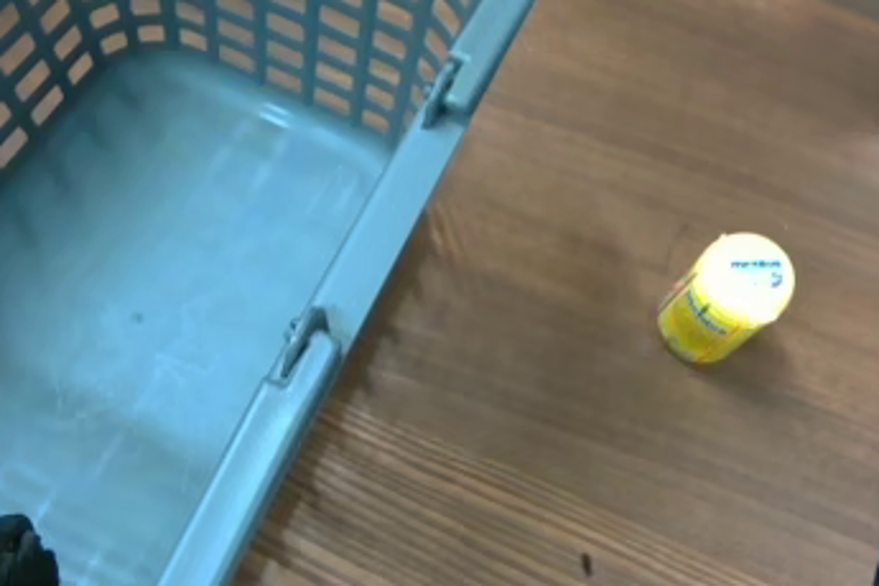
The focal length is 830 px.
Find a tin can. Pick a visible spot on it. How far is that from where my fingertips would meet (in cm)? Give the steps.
Where the fingertips would meet: pixel (457, 559), depth: about 9.5 cm
Tin can: pixel (727, 301), depth: about 48.3 cm
Ahead = object depth - fingertip depth = 48.3 - 9.5 = 38.8 cm
Right of the fingertips: about 15.4 cm
Down from the fingertips: about -1.3 cm
Distance = sqrt(ahead^2 + right^2 + down^2) = sqrt(38.8^2 + 15.4^2 + (-1.3)^2) = 41.8 cm
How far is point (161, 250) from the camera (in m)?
0.502
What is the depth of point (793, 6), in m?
0.726
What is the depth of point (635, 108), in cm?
64.8
